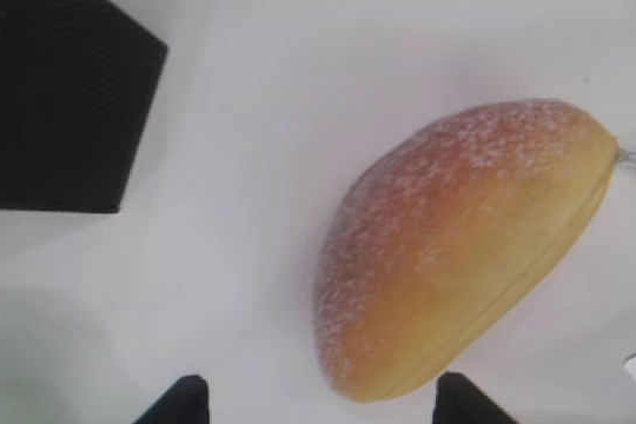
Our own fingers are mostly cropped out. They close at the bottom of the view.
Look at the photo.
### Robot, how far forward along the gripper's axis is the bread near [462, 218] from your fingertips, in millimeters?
Around 67 mm

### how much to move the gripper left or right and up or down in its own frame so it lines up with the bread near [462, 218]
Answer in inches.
Right by 1.7 in, up by 0.9 in

